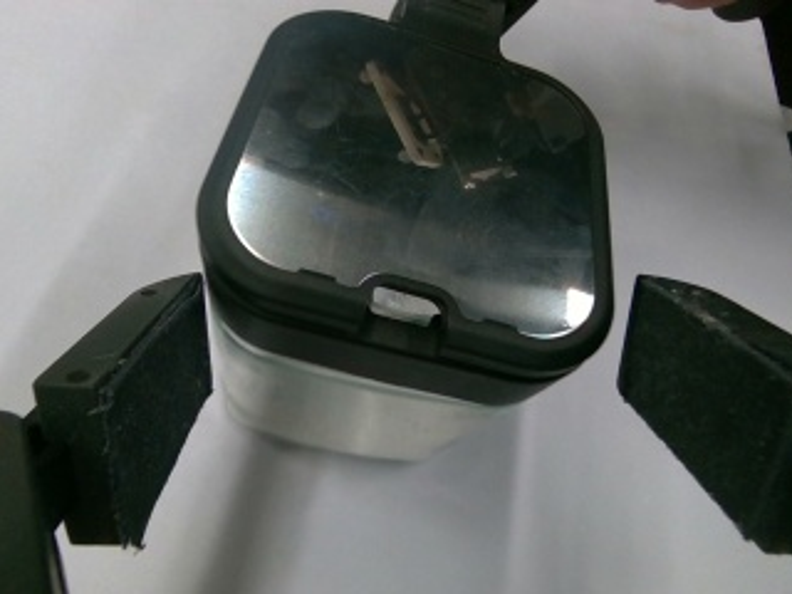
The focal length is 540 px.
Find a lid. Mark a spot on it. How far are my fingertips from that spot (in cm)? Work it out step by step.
Where the fingertips would meet: pixel (409, 306), depth ≈ 11.2 cm
Lid: pixel (407, 179), depth ≈ 10.6 cm
Ahead = object depth - fingertip depth = 10.6 - 11.2 = -0.6 cm
Right of the fingertips ≈ -0.1 cm
Down from the fingertips ≈ -2.5 cm
Total distance = √(ahead² + right² + down²) = √((-0.6)² + (-0.1)² + (-2.5)²) = 2.6 cm
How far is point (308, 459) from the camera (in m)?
0.157
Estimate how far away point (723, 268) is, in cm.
22.4
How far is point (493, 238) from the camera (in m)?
0.104
